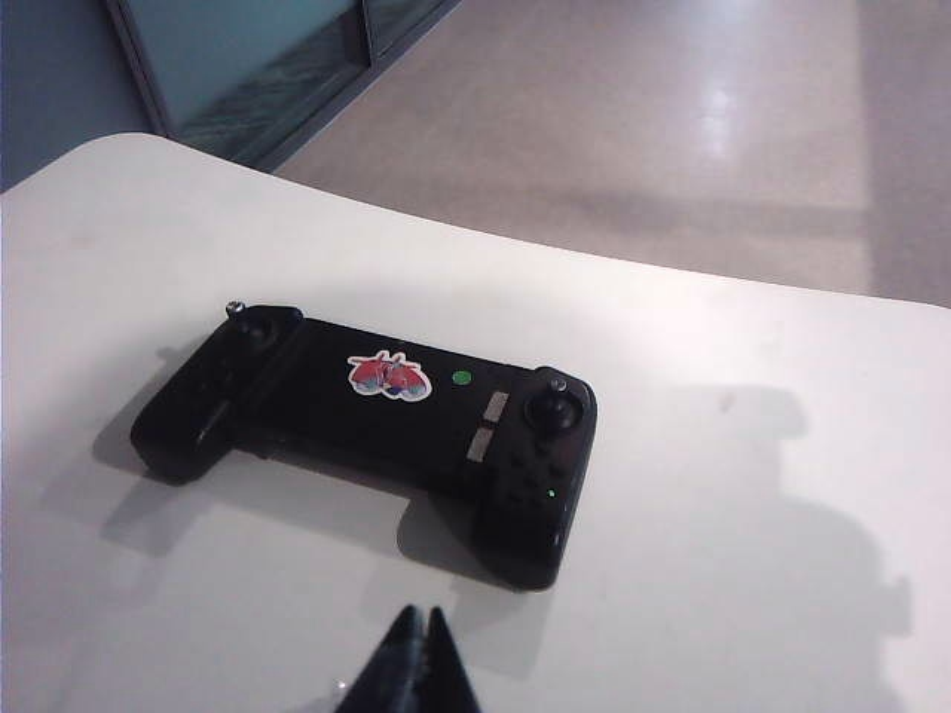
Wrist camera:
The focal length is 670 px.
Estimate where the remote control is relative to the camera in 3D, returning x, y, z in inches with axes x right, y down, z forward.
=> 0.1, 1.5, 13.0
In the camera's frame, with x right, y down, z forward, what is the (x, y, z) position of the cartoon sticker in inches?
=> -1.9, 0.5, 14.2
